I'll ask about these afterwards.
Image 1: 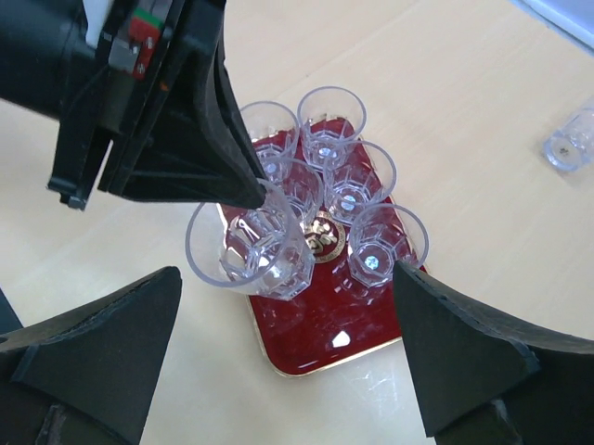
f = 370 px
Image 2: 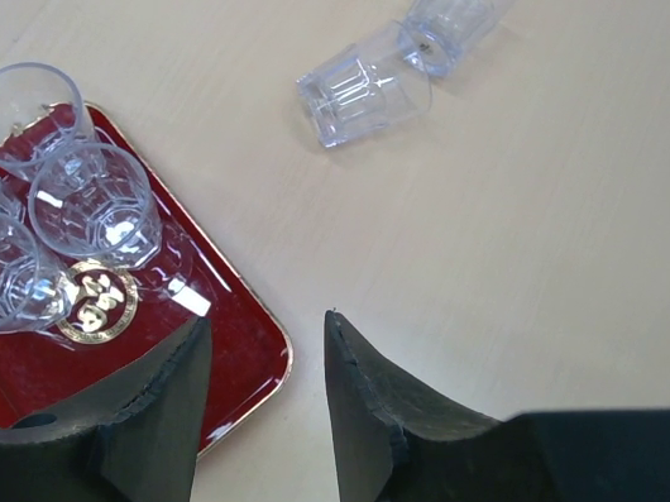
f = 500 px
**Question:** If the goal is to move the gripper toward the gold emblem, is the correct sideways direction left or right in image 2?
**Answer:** left

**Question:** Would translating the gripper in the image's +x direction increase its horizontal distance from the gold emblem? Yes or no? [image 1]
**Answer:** no

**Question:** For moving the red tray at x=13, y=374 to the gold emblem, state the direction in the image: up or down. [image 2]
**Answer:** up

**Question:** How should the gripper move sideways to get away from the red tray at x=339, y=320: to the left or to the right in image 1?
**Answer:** left

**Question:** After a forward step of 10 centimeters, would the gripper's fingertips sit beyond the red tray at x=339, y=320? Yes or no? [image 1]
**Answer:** yes

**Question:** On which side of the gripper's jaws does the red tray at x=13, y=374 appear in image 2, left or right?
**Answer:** left

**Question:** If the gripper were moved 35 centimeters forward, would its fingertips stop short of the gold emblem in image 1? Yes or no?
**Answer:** no

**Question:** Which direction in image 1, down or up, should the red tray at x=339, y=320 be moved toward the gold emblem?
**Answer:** up

